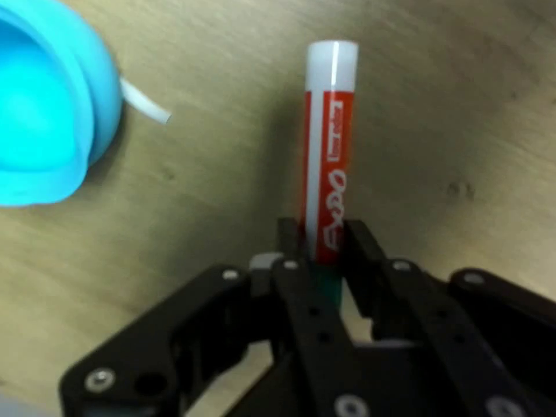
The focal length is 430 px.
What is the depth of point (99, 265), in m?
0.318
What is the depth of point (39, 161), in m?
0.245
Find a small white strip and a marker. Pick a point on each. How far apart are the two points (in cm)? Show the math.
Small white strip: pixel (140, 102), depth ≈ 26.5 cm
Marker: pixel (331, 54), depth ≈ 14.9 cm
Difference across the image ≈ 9.4 cm
Depth difference = 26.5 - 14.9 = 11.6 cm
Straight-line distance = √(difference across the image² + depth difference²) = √(9.4² + 11.6²) = 14.9 cm
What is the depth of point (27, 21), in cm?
18.5
